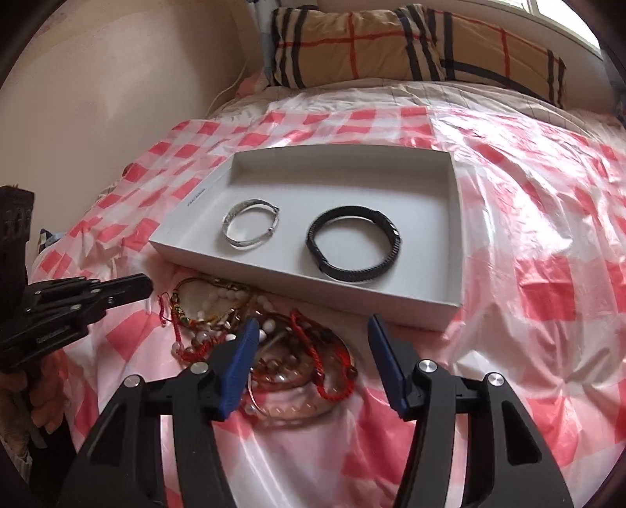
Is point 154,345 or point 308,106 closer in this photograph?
point 154,345

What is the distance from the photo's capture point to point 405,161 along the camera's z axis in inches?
9.12

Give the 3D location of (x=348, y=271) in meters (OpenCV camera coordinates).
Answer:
(0.024, 0.007, 0.169)

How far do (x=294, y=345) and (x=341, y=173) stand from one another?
0.663 feet

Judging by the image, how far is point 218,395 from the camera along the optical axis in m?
0.07

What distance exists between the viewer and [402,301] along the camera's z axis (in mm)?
123

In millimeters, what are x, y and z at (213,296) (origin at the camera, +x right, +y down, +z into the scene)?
(-85, 29, 190)

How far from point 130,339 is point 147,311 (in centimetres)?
3.9

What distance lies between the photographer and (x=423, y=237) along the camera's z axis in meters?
0.19

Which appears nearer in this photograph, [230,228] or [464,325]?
[464,325]

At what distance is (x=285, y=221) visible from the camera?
0.23m

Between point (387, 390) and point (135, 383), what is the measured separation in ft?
0.31

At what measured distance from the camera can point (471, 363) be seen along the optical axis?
4.26 inches

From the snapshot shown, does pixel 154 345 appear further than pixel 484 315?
Yes

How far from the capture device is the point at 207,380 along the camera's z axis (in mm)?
71

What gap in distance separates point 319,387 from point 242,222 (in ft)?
0.61

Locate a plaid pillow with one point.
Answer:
(411, 42)

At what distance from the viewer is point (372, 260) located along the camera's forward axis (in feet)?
0.59
